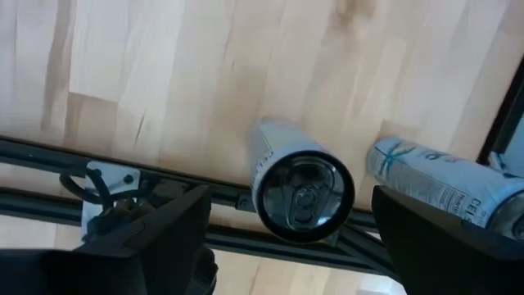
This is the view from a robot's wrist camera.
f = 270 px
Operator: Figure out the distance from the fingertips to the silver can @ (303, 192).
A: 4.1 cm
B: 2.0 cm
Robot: A
